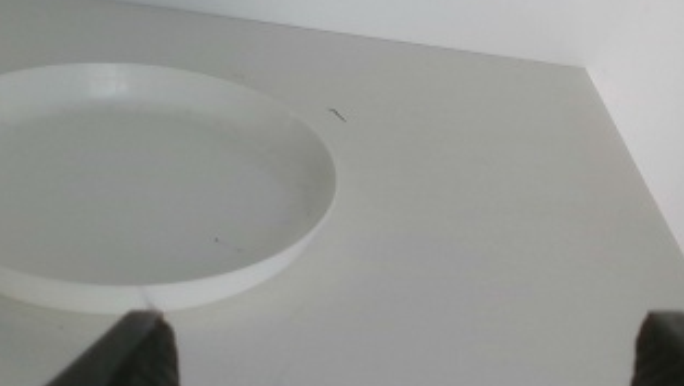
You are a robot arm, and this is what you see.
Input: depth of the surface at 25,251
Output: Approximately 0.398 m.
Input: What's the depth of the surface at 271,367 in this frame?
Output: Approximately 0.365 m.
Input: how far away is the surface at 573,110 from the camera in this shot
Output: Approximately 0.598 m.
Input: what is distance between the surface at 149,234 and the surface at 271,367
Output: Approximately 0.091 m.
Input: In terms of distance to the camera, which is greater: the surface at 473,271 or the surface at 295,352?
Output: The surface at 473,271.
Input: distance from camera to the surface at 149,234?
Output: Approximately 0.421 m.
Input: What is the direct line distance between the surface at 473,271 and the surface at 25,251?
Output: Approximately 0.187 m.
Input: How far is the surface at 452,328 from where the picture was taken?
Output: Approximately 0.397 m.
